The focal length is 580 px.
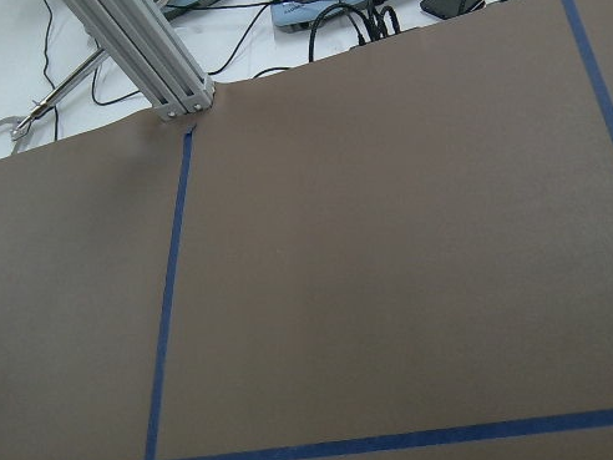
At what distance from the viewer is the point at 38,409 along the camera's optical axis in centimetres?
52.2

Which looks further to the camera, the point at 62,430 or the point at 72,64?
the point at 72,64

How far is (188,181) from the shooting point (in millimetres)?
598

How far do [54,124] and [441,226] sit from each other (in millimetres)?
727

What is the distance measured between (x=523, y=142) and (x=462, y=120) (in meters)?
0.060

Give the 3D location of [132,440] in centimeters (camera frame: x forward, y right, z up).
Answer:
(46.8, -14.0, -16.9)

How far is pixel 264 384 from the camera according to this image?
0.448 m

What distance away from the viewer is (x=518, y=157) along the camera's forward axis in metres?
0.463

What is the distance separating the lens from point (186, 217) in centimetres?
57.3

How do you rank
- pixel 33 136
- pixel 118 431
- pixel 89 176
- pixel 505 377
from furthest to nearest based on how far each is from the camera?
pixel 33 136
pixel 89 176
pixel 118 431
pixel 505 377

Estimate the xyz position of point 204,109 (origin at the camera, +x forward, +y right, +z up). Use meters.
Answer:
(0.639, -0.111, 0.133)

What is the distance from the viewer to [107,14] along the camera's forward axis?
53.9cm

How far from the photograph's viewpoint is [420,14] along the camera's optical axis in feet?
2.443

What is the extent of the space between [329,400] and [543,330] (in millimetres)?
159

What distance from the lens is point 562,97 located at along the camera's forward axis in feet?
1.563

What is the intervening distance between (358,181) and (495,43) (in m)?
0.187

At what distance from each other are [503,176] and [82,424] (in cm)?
40.8

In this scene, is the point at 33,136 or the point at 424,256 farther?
the point at 33,136

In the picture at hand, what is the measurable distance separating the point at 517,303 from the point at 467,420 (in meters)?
0.090

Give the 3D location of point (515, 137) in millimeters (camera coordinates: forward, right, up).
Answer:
(474, 174, 77)

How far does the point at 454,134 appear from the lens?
19.66 inches

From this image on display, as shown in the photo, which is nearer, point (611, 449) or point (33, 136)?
point (611, 449)

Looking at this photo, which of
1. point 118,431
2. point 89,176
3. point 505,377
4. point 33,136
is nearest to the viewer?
point 505,377
